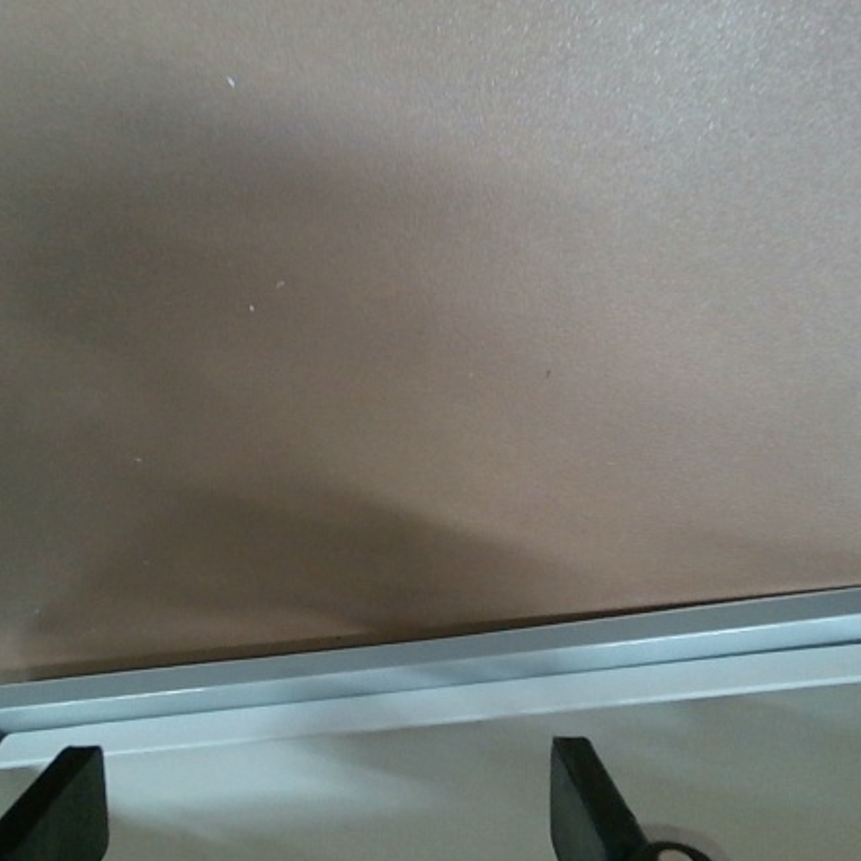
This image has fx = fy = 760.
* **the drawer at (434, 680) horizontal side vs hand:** right
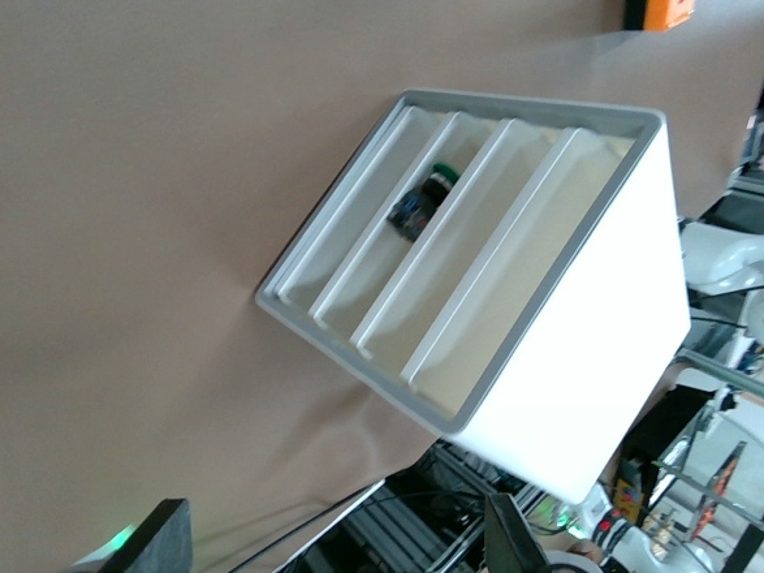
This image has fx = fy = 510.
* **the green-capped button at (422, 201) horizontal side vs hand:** right
